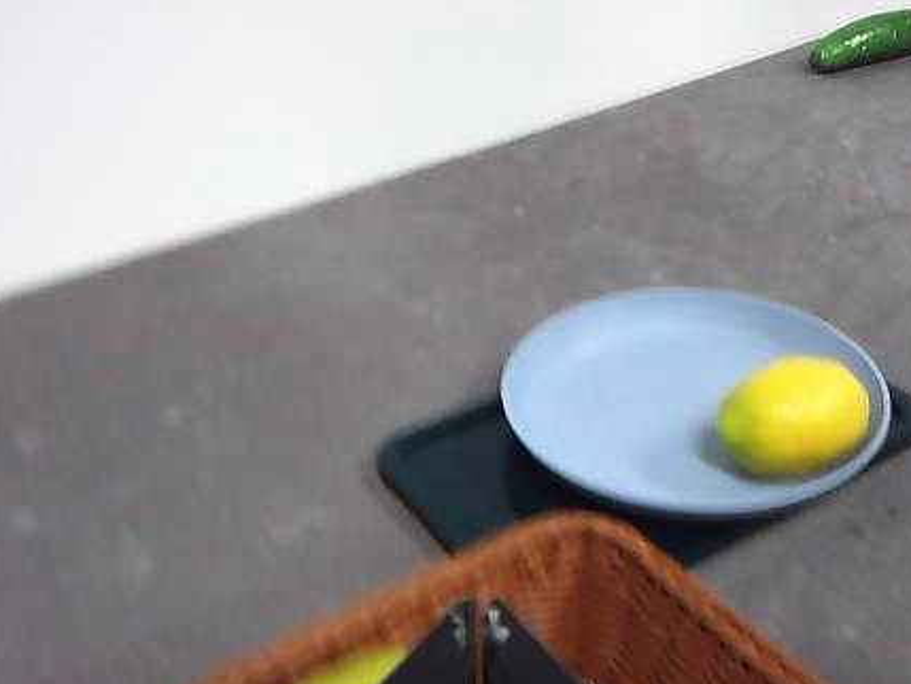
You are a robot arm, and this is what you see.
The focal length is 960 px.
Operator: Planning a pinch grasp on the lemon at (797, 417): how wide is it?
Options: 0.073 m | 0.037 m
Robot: 0.073 m
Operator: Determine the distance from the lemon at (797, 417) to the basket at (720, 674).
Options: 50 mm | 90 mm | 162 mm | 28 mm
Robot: 162 mm
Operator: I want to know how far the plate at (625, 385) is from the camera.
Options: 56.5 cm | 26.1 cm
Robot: 56.5 cm
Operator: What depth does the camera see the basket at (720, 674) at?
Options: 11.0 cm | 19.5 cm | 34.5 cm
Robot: 34.5 cm
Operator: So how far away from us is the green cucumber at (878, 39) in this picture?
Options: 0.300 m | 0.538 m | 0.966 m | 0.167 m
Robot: 0.966 m
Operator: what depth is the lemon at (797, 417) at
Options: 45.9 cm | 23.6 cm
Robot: 45.9 cm
